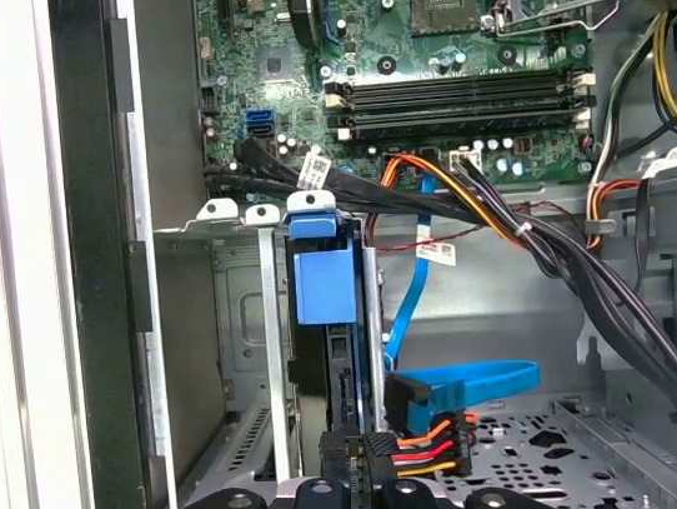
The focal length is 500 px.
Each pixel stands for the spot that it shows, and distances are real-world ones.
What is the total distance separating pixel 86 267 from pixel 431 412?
130mm

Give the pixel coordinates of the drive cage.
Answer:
(265, 333)

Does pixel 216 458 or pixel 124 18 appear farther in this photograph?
pixel 216 458

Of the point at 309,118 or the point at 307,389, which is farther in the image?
the point at 309,118

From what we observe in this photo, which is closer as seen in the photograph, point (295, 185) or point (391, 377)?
point (391, 377)

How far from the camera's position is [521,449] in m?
0.275

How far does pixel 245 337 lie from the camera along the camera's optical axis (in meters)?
0.335

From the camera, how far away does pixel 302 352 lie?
18.4 cm

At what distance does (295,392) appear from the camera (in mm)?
186

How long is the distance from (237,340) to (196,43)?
195 mm

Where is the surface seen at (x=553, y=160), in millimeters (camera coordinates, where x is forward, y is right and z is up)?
(315, 135, 59)

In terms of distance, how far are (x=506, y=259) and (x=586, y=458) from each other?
129 millimetres

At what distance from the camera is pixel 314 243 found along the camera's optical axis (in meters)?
0.182

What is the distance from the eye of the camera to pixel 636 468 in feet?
0.744

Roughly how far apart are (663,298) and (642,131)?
106mm

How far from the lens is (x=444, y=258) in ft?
0.903

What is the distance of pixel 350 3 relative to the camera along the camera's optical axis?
316mm

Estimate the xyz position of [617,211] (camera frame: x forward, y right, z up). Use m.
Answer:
(0.280, 0.156, 0.024)
